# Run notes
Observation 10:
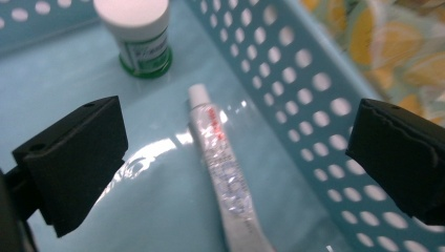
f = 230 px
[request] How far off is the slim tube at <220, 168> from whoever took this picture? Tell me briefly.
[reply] 13.9 centimeters from the camera.
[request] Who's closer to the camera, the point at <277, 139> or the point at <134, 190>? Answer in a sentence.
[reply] The point at <134, 190> sits closer.
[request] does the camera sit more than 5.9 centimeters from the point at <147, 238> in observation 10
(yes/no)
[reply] Yes.
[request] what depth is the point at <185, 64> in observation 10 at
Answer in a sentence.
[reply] The camera is 18.1 centimeters from the point at <185, 64> in observation 10.
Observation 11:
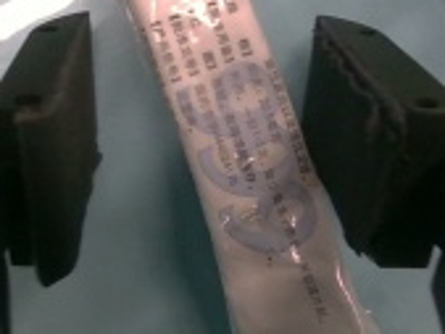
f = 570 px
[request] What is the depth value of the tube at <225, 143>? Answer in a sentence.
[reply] The depth is 9.0 centimeters.
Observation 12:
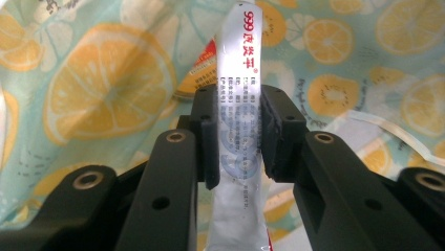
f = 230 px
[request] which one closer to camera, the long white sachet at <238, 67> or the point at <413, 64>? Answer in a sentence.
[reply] The long white sachet at <238, 67> is in front.
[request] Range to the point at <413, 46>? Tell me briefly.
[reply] 19.6 centimeters or so.
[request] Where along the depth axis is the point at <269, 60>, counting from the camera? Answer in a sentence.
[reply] Its depth is about 20.2 centimeters.
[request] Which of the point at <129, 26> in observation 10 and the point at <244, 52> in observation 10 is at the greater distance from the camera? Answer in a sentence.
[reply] I think the point at <244, 52> in observation 10.
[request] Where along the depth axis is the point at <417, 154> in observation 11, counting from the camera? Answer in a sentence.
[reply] I'd say 7.6 centimeters.
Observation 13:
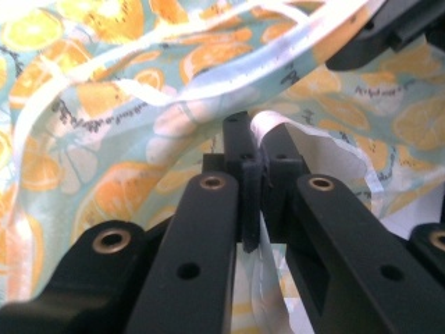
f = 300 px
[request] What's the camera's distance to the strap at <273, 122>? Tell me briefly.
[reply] Close to 9.8 centimeters.
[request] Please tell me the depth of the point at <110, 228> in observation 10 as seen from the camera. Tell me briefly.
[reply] Roughly 13.9 centimeters.
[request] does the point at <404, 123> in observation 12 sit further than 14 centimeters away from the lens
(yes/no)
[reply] Yes.
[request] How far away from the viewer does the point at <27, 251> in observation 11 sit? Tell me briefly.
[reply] Looks like 7.8 centimeters.
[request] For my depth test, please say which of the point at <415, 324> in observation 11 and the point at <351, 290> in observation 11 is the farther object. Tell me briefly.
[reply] The point at <415, 324> in observation 11.
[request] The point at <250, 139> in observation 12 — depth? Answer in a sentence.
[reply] That's 9.5 centimeters.
